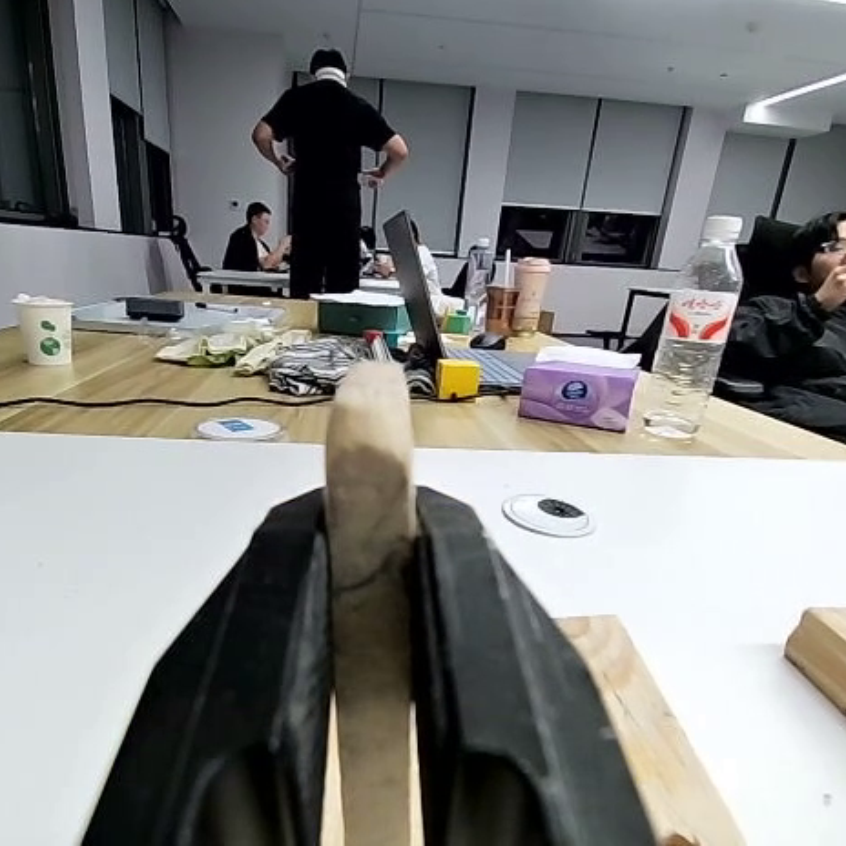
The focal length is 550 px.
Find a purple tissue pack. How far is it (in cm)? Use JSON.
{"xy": [578, 394], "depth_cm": 52.7}
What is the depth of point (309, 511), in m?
0.08
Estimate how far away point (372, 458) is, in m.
0.07
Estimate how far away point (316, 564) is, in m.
0.07
